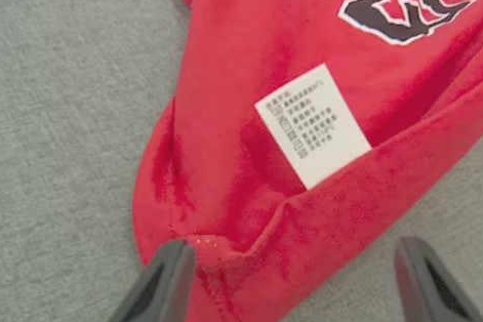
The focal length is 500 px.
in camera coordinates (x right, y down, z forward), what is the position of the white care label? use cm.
(0.6, -3.2, 15.7)
